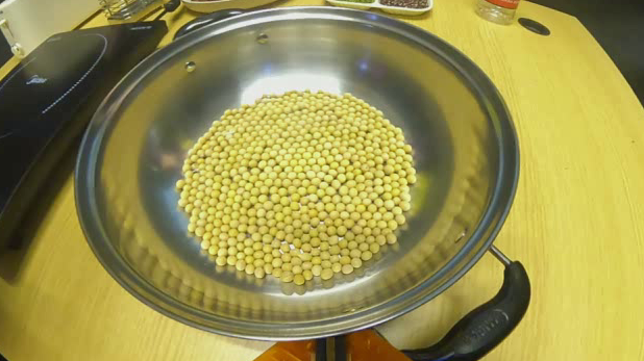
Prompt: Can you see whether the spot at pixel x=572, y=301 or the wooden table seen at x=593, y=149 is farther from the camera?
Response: The wooden table seen at x=593, y=149

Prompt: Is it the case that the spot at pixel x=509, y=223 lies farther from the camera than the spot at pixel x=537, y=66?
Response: No

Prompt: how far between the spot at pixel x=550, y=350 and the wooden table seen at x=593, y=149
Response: ~22.6 cm

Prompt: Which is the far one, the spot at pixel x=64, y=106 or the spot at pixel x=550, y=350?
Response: The spot at pixel x=64, y=106

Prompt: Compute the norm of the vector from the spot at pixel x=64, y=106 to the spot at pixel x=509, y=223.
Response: ~41.3 cm

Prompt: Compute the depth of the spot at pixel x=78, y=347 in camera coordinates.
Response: ~17.2 cm

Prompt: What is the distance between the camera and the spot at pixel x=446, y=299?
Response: ~18.8 cm

